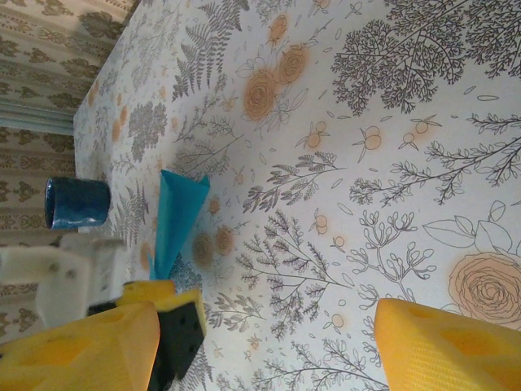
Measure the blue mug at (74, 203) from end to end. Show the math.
Physical span ≈ 10.9 cm
Edges: (45, 203), (109, 203)
Span in pixels = 109 - 45 = 64 px
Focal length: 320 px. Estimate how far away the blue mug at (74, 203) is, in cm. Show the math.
Depth = focal length × physical span / span in pixels = 320 × 10.9 / 64 = 54.5 cm
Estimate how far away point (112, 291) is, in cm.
21.0
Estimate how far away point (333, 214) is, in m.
0.22
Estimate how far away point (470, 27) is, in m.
0.16
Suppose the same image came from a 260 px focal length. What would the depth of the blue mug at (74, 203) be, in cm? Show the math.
Depth = focal length × physical span / span in pixels = 260 × 10.9 / 64 = 44.3 cm
